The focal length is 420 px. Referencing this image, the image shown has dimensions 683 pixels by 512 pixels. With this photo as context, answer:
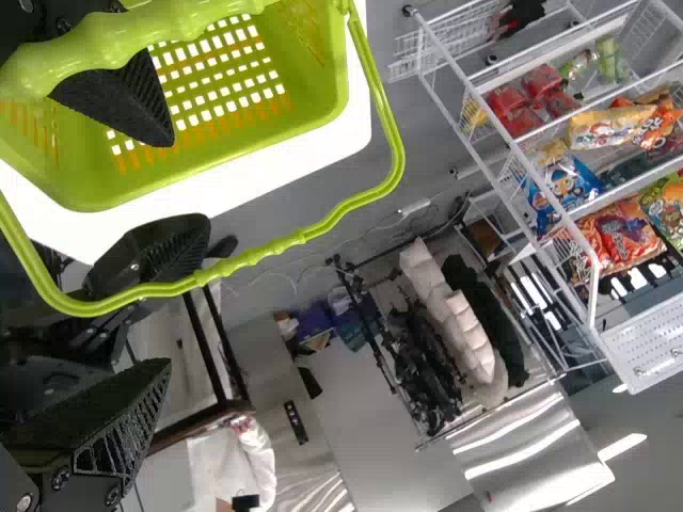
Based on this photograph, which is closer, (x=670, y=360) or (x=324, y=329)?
(x=670, y=360)

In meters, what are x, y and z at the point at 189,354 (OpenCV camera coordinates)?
(-0.783, 0.533, 2.165)

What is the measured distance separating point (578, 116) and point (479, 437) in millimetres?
2753

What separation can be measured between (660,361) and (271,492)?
1648mm

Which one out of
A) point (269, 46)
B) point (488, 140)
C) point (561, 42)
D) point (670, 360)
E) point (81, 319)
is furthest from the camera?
point (488, 140)

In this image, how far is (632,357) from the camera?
4.197 feet

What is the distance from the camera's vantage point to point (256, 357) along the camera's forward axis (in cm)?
369.3

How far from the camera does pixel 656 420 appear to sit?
4.76 m

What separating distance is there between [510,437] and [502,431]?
0.08 meters

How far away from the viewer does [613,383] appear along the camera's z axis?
715.9 centimetres

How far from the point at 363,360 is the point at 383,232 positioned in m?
2.01

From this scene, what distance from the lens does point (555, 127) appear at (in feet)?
4.28

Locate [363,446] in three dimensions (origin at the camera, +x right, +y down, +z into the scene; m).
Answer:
(0.244, 2.086, 4.473)

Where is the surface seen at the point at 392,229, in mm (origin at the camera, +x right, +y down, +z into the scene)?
(410, -176, 3345)

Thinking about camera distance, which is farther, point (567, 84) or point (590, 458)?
point (590, 458)

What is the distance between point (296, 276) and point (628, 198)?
2.40 metres

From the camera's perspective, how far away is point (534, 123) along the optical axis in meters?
1.42

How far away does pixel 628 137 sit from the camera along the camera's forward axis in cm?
137.6

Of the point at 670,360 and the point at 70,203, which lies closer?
the point at 70,203

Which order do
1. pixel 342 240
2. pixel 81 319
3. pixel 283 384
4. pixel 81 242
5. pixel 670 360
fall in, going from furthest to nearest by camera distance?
pixel 283 384 > pixel 342 240 > pixel 670 360 > pixel 81 242 > pixel 81 319

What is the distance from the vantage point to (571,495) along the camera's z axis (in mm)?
3173

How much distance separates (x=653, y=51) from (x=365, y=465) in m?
4.31

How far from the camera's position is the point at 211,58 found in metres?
0.39
